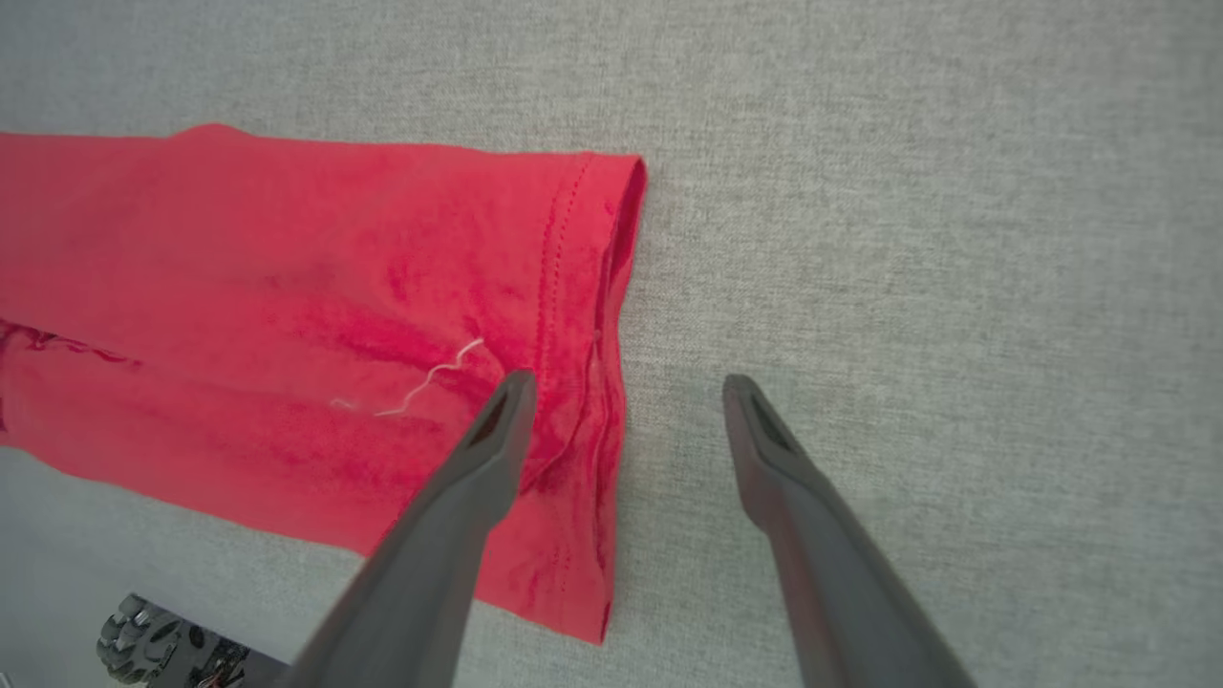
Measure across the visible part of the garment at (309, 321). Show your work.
Physical size ≈ 14.1 cm
Edge pixels: (292, 536), (324, 142)
Size in the image = √((324 − 292)² + (536 − 142)²) = 395 px
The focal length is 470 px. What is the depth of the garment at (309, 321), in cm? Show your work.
Distance from the camera = focal length × physical size / size in the image = 470 × 14.1 / 395 = 16.8 cm
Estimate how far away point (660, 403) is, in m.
0.138
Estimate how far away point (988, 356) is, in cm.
11.8
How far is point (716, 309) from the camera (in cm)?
13.3
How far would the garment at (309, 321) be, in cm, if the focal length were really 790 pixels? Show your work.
Distance from the camera = focal length × physical size / size in the image = 790 × 14.1 / 395 = 28.2 cm
